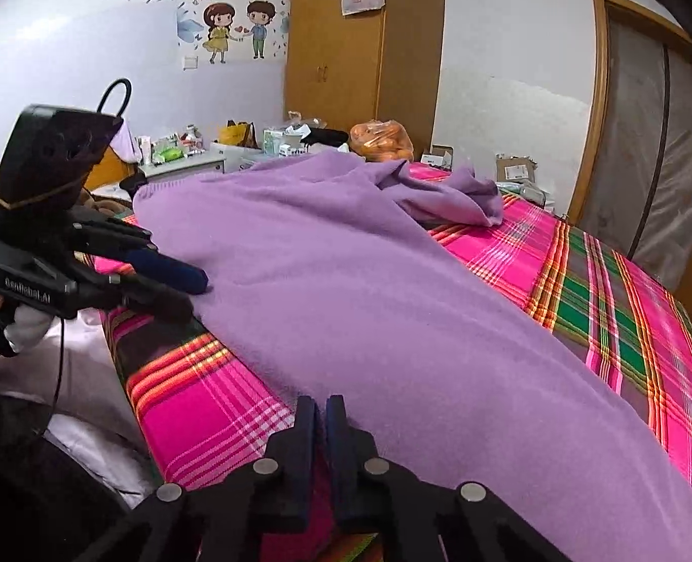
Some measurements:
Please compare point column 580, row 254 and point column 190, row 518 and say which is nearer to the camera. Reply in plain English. Checking point column 580, row 254 against point column 190, row 518, the one with less depth is point column 190, row 518.
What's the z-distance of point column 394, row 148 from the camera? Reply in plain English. The z-distance from the camera to point column 394, row 148 is 124.3 cm.
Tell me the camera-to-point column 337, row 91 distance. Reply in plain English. Measured from the camera, point column 337, row 91 is 150.0 cm away.
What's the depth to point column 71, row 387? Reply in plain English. Along the camera's viewing axis, point column 71, row 387 is 21.4 cm out.
